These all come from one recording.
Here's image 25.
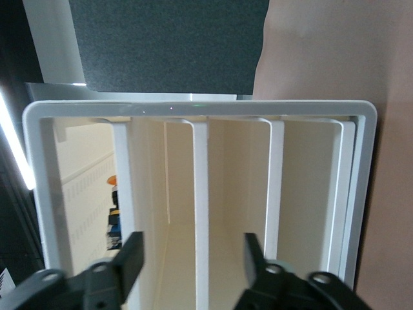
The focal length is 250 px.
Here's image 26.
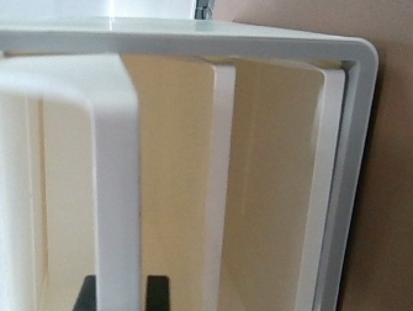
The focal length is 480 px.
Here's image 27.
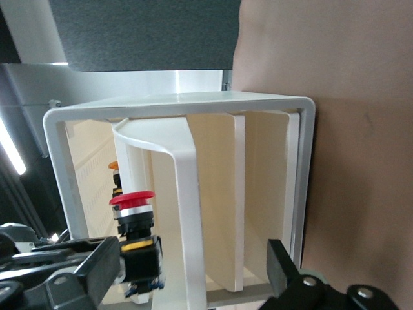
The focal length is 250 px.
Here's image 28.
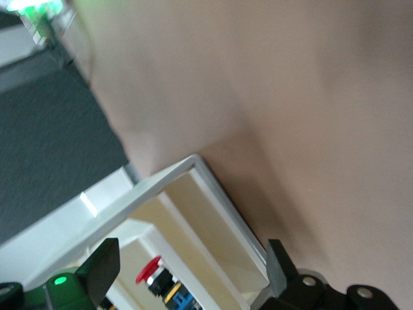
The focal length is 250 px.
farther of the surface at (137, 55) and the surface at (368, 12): The surface at (137, 55).
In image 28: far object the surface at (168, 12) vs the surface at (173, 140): The surface at (173, 140).
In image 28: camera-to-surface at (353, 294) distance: 9 cm.
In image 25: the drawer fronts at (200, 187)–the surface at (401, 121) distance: 17 cm.
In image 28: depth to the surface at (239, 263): 52 cm.
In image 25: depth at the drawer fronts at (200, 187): 22 cm.
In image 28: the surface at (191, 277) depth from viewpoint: 28 cm.
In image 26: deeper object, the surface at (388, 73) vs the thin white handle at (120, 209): The surface at (388, 73).
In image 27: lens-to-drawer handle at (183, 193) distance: 19 cm.
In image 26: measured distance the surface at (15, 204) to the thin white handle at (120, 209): 15 cm.
